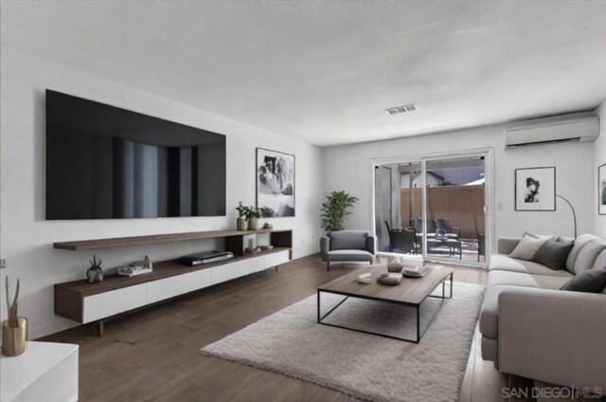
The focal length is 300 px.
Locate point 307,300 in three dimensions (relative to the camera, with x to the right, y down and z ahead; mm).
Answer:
(51, 1181, 3613)

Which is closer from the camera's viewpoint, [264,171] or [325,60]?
[325,60]

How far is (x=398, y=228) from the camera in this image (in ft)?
21.3

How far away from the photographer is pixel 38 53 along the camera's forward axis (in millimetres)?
2717

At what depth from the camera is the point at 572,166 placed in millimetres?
4723

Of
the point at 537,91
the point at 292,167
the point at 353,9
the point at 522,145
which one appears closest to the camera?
the point at 353,9

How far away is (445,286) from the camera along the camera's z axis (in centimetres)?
411

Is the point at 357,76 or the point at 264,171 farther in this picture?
the point at 264,171

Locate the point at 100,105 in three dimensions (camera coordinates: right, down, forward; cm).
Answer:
(-210, -99, 314)

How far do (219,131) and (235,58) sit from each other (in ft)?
6.33

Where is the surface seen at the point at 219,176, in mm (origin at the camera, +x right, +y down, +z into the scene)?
(-1260, -363, 4555)

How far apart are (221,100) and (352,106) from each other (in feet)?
5.93

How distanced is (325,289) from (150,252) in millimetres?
2248

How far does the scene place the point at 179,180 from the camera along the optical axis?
3959 mm

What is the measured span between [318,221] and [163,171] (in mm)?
4094

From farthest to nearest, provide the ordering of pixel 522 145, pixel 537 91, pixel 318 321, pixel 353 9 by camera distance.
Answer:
1. pixel 522 145
2. pixel 537 91
3. pixel 318 321
4. pixel 353 9

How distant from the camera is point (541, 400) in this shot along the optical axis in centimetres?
175

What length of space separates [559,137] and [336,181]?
4.09m

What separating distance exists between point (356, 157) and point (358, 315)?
4.45 m

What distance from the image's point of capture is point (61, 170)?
283 cm

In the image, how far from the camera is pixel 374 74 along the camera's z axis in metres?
3.22

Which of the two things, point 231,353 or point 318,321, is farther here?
point 318,321

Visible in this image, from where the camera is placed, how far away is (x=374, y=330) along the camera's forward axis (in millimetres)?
2727
